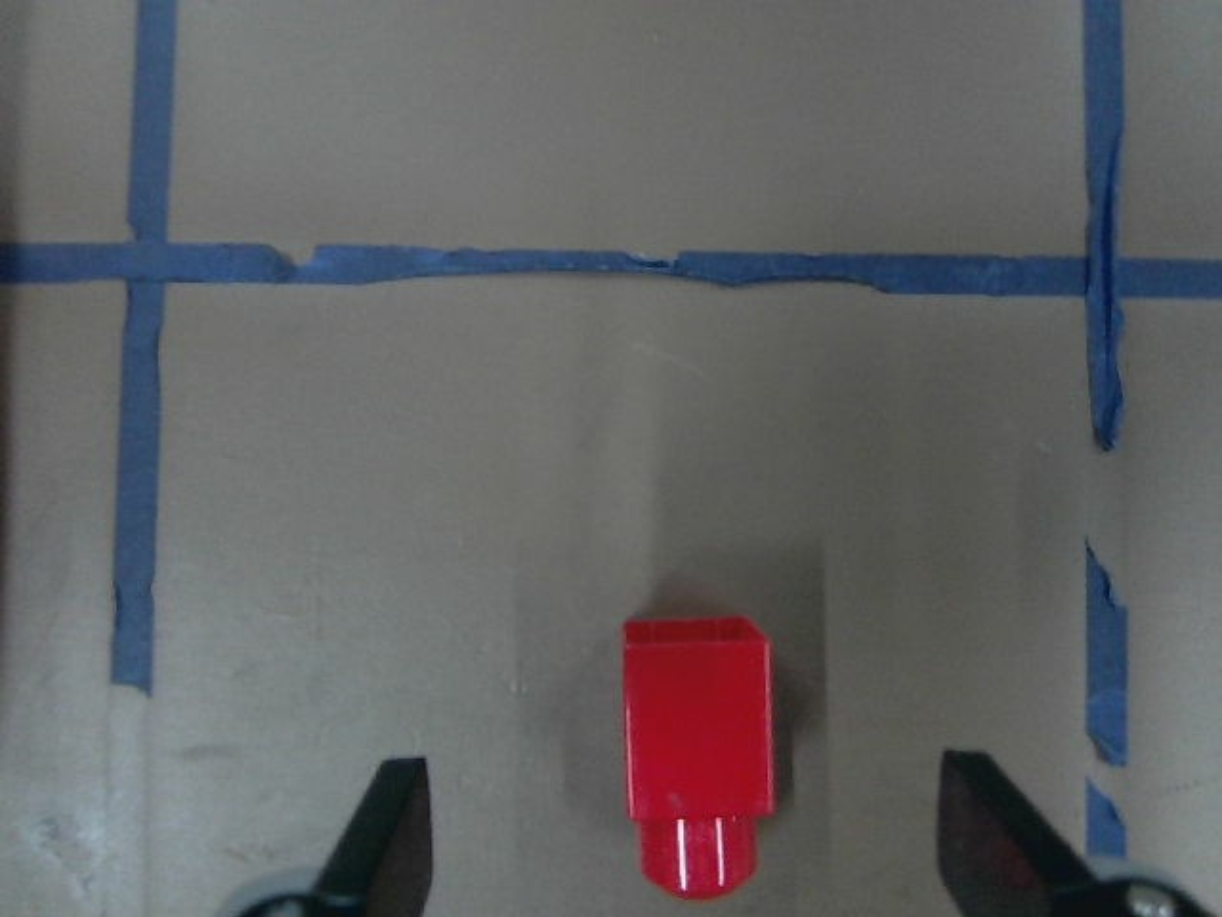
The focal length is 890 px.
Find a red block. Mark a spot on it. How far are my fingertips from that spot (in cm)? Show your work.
Where the fingertips would meet: pixel (680, 778), depth: about 16.0 cm
Red block: pixel (697, 673), depth: about 18.6 cm
Forward = object depth - fingertip depth = 18.6 - 16.0 = 2.6 cm
Right of the fingertips: about 0.6 cm
Down from the fingertips: about -1.3 cm
Distance = sqrt(forward^2 + right^2 + down^2) = sqrt(2.6^2 + 0.6^2 + (-1.3)^2) = 3.0 cm
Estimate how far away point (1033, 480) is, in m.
0.22
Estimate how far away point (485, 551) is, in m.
0.22
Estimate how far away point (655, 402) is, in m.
0.22
